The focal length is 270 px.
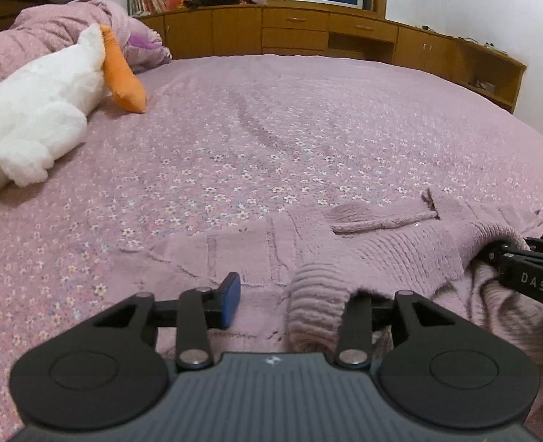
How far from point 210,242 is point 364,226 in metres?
0.125

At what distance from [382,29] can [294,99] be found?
6.584 ft

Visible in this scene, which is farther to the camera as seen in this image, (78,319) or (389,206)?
(389,206)

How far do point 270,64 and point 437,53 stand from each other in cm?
185.0

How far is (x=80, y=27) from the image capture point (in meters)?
0.485

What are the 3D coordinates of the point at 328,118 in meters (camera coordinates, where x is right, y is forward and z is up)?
(0.092, 0.422, 0.166)

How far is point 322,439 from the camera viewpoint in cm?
3.8

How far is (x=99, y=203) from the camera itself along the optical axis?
249 millimetres

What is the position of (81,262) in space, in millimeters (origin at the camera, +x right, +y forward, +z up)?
(-159, 188, -35)

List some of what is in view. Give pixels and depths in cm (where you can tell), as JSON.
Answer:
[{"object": "pink flower-print bedspread", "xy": [270, 133], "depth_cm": 37.2}, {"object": "orange beak", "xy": [123, 79], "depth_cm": 45.6}, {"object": "rumpled pink quilt", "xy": [50, 34]}]

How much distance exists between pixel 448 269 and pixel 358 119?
356mm

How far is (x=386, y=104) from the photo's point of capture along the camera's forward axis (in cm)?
51.8

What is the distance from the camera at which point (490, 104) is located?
744mm

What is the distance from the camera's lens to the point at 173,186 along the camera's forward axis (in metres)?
0.271

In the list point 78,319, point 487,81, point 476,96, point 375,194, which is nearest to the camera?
point 78,319

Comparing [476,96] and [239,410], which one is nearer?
[239,410]

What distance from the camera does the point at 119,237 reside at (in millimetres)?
212

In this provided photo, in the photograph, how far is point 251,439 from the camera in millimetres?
38
